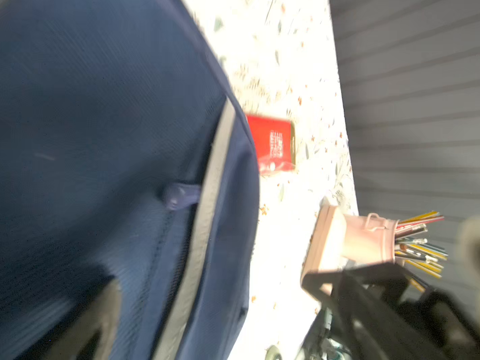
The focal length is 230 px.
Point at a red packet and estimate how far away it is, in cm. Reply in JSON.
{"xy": [272, 133], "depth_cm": 34.7}
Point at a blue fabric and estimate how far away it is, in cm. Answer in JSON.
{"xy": [67, 111], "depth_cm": 8.6}
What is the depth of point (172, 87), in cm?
12.8
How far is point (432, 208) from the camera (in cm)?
55.9
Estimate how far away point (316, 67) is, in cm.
47.7
